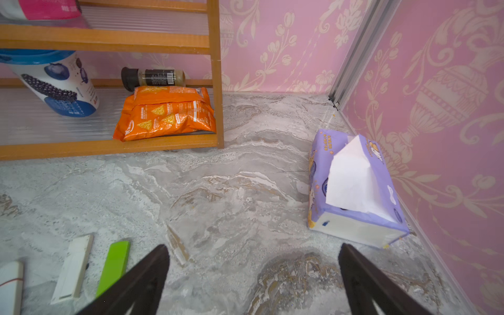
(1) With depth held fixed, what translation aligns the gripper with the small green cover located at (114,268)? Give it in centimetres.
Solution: left: 14.2 and down: 9.0
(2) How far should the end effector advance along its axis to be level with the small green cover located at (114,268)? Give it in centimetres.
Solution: 4.9
